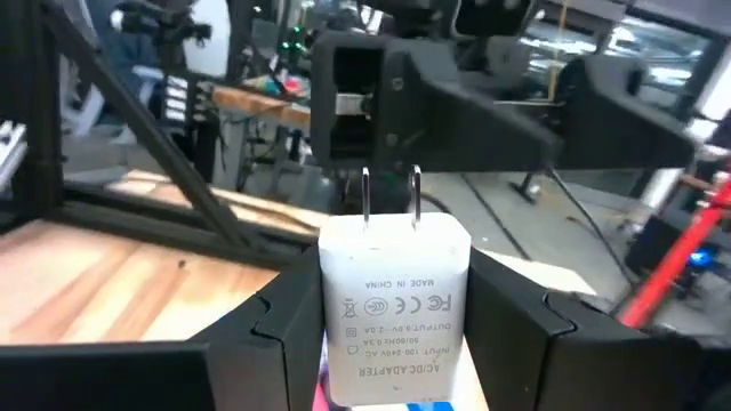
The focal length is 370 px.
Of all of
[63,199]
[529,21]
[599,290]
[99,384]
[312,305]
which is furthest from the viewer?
[599,290]

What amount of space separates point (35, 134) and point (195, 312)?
247 millimetres

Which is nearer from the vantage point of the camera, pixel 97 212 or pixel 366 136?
pixel 366 136

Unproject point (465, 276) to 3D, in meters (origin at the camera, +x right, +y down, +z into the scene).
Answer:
(0.025, 0.018, 0.091)

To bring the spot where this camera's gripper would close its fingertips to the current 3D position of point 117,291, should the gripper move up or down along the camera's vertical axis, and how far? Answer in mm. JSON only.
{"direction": "down", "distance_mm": 65}

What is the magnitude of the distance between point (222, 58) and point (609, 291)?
275.2 cm

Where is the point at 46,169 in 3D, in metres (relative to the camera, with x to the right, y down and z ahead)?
(-0.334, -0.034, 0.389)

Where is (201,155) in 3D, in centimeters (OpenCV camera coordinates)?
(-67.6, -19.5, 156.0)

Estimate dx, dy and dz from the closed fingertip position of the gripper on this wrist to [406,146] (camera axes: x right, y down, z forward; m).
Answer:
(0.009, -0.043, 0.058)

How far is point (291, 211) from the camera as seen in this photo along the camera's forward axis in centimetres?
58.2

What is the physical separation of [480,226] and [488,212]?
0.45 metres

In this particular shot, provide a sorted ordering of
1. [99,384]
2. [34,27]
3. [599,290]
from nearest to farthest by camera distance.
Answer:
[99,384], [34,27], [599,290]

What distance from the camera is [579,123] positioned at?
0.19 metres

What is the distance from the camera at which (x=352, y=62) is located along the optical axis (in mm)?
166

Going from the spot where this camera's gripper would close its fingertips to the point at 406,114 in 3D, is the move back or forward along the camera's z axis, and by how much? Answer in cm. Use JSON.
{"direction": "forward", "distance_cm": 5.3}

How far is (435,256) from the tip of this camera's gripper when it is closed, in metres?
0.02

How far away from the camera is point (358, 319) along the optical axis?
91 mm

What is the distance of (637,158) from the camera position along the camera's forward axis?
0.16 m

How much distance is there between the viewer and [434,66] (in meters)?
0.15

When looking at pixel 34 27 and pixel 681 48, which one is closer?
pixel 34 27

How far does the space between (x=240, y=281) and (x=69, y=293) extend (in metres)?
0.15

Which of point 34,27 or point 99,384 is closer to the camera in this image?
point 99,384

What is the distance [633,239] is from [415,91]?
387.8 centimetres

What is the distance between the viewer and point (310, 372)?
8.2cm

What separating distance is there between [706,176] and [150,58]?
12.702 ft

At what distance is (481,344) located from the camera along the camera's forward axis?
3.42 inches

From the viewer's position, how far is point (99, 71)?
1.156 feet
